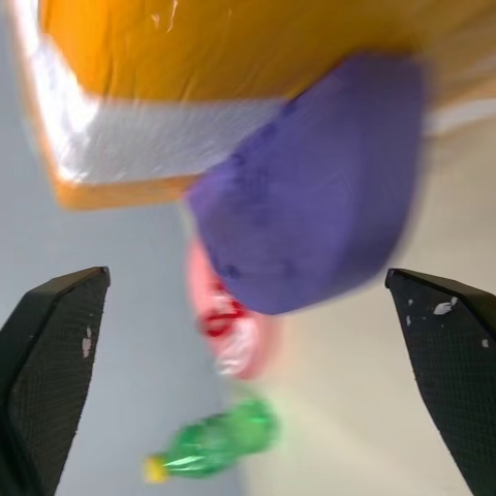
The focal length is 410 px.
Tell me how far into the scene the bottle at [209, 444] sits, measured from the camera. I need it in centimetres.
46.0cm
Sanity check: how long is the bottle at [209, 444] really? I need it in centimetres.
16.2cm
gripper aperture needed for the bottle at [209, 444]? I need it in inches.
2.5in
